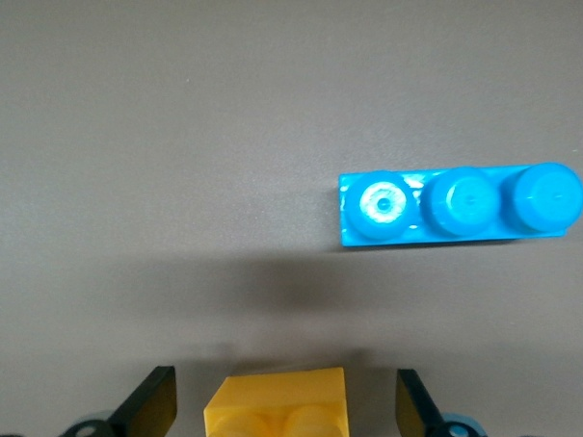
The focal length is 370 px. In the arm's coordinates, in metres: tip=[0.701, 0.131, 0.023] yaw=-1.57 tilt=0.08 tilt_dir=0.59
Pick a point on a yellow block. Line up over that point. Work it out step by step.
Yellow block: pixel (278, 417)
Going straight down, the gripper lands at: (295, 348)
Gap right in the picture: about -0.006 m
Gap up in the picture: about -0.022 m
Picture right, in the arm's axes = (cos(yaw), sin(yaw)) = (cos(-1.57), sin(-1.57)) = (0.001, -1.000)
Picture up, in the arm's axes = (-sin(yaw), cos(yaw)) = (1.000, 0.001)
Move = gap right * picture right + gap up * picture up = -0.006 * (0.001, -1.000) + (-0.022) * (1.000, 0.001) = (-0.022, 0.006) m
Goal = tip + move = (0.701, 0.131) + (-0.022, 0.006) = (0.679, 0.137) m
Distance to move = sqrt((-0.022)^2 + 0.006^2) = 0.023 m
Lined up before moving (within 0.02 m)? 0.023 >= 0.02, so no
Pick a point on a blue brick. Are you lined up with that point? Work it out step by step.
Blue brick: pixel (461, 205)
Going straight down, the gripper lands at: (295, 348)
Gap right in the picture: about 0.070 m
Gap up in the picture: about 0.073 m
Picture right, in the arm's axes = (cos(yaw), sin(yaw)) = (cos(-1.57), sin(-1.57)) = (0.001, -1.000)
Picture up, in the arm's axes = (-sin(yaw), cos(yaw)) = (1.000, 0.001)
Move = gap right * picture right + gap up * picture up = 0.070 * (0.001, -1.000) + 0.073 * (1.000, 0.001) = (0.073, -0.070) m
Goal = tip + move = (0.701, 0.131) + (0.073, -0.070) = (0.774, 0.061) m
Distance to move = sqrt(0.073^2 + (-0.070)^2) = 0.101 m
Lined up (within 0.02 m)? 0.101 >= 0.02, so no
